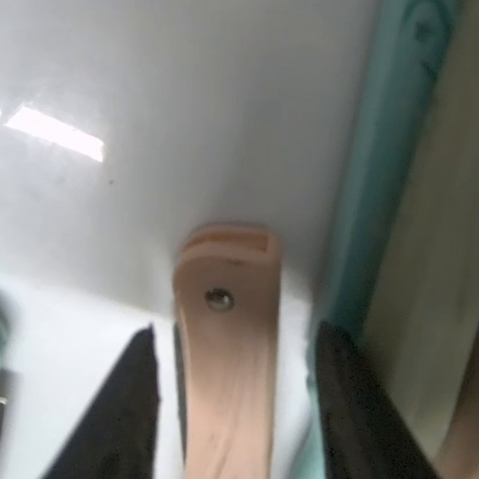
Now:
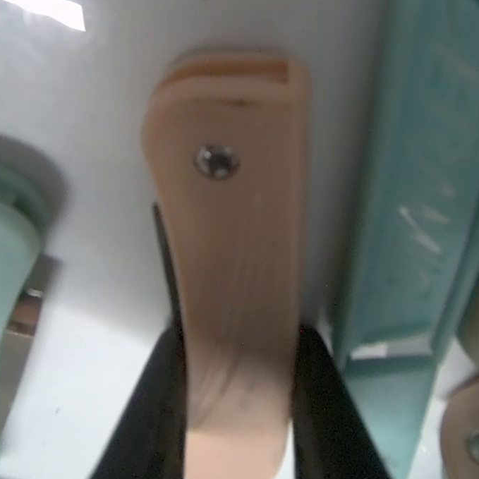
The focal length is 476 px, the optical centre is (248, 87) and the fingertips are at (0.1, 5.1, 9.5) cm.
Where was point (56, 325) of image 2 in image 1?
[17, 428]
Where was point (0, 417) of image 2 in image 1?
out of view
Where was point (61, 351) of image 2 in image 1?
[21, 453]
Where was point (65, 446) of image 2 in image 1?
out of view
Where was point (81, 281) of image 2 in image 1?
[34, 390]
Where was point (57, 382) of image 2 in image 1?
out of view
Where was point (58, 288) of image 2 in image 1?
[16, 396]
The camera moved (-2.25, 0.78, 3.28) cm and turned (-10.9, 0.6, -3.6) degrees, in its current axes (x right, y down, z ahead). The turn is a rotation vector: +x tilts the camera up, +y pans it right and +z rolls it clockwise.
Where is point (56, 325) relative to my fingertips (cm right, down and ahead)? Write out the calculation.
Same point in image 1: (17, 428)
Lens distortion: small
Without the rotation = (17, 428) rotated by (10.9, -0.6, 3.6) degrees = (19, 294)
Parallax in x = 19 − 56 = -37 px
Pixels from centre = 19 − 248 = -229 px
Depth = (focal length × move right − pixels from centre × move ahead) / parallax = (476 × (-2.25) − (-229) × 3.28) / (-37) = (-1071 − (-751.12)) / (-37) = -319.88 / (-37) = 8.6 cm
Right of the camera ≈ -3.5 cm
Down from the camera ≈ 4.0 cm
Offset = (right, down, depth) − fingertips = (-3.5, 4.0, 8.6) − (0.1, 5.1, 9.5) = (-3.6, -1.1, -0.9) cm
Between the fingers? maybe
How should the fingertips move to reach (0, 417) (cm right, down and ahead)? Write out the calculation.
Same point in image 1: out of view, so can't triangulate
Depth by eye ≈ 9.4 cm
Right of the camera ≈ -4.9 cm
Down from the camera ≈ 6.1 cm
Offset = (right, down, depth) − fingertips = (-4.9, 6.1, 9.4) − (0.1, 5.1, 9.5) = (-5.0, 1.0, -0.1) cm
Between the fingers? maybe
